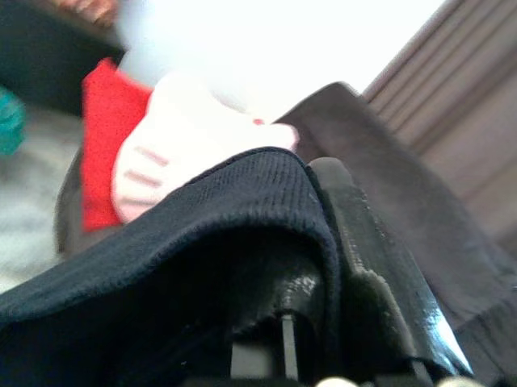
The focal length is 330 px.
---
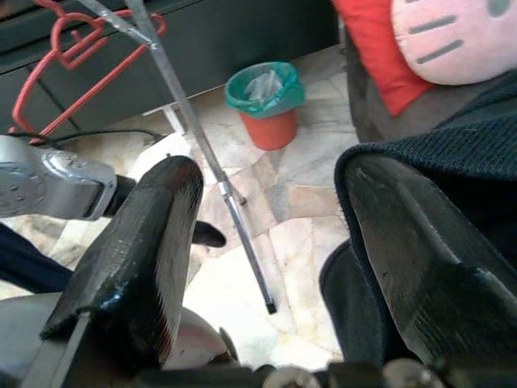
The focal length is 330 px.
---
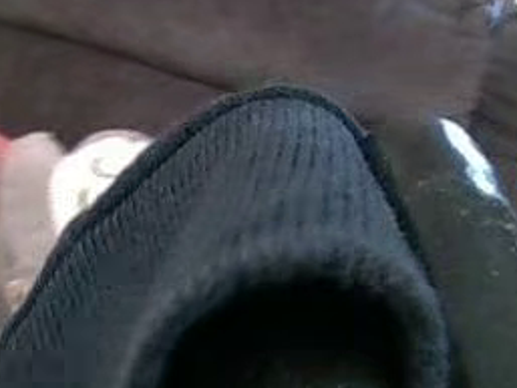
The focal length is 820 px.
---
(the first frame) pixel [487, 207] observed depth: 96.4 centimeters
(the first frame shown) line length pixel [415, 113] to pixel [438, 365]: 126.0 centimeters
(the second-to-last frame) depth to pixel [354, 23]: 58.8 centimeters
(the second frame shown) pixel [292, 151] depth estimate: 111.9 centimeters
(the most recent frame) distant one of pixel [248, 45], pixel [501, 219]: pixel [248, 45]
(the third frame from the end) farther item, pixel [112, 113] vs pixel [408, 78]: pixel [408, 78]
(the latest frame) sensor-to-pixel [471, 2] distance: 98.7 centimeters
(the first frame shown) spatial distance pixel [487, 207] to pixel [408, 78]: 53.1 centimeters
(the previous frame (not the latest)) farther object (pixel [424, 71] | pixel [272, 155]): pixel [272, 155]
